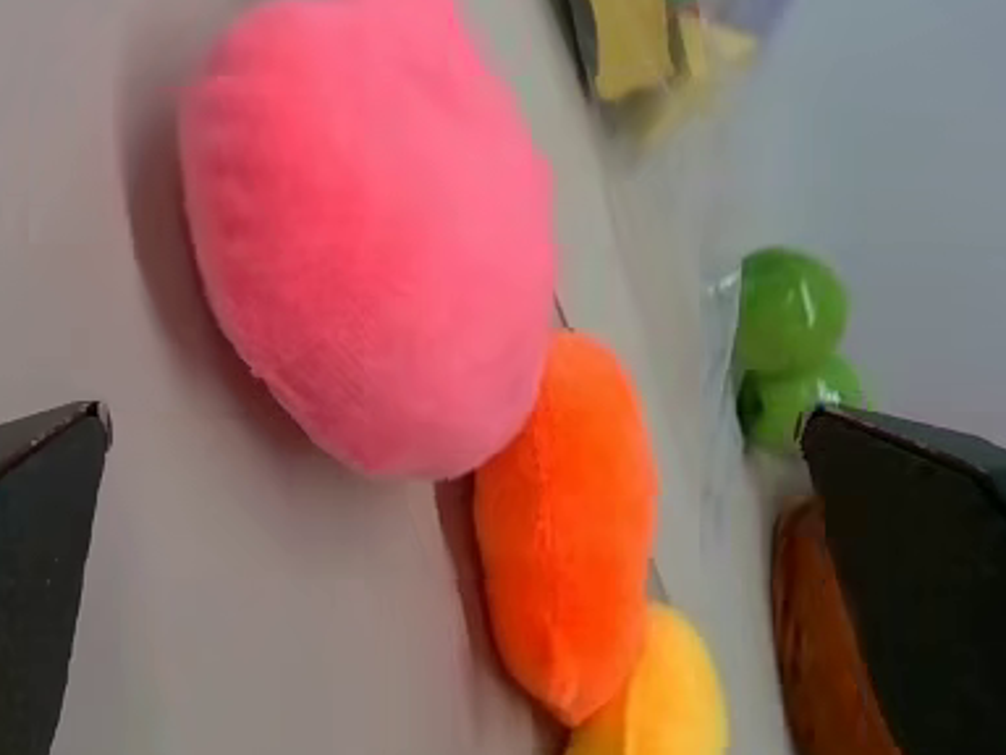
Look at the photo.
Q1. Would the pink toy have to shift left in the image to move horizontally toward the orange plush?
A1. no

Q2. In a coordinate system for this image where y increases upward, would the pink toy get a higher y value than the orange plush?
A2. yes

Q3. If a depth image from this camera shows near things brighter, would the orange plush appear darker than the pink toy?
A3. yes

Q4. With left and right reversed by mistake, which of the orange plush or the pink toy would be picked as 'the one on the right'?
A4. the pink toy

Q5. In pixel coordinates with the origin at the top-left and y increasing downward, which has the smaller y value: the orange plush or the pink toy?
A5. the pink toy

